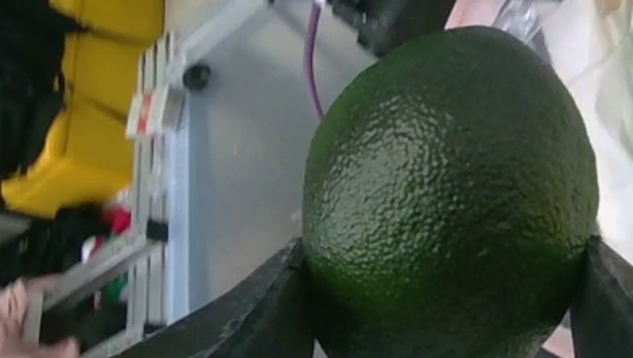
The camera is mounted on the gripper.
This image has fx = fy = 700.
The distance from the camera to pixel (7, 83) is 2.474 m.
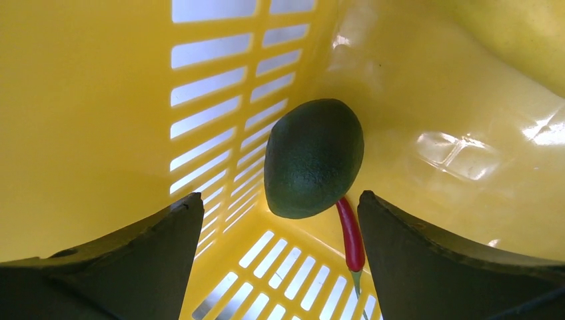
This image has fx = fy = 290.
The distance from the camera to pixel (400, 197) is 0.194 m.
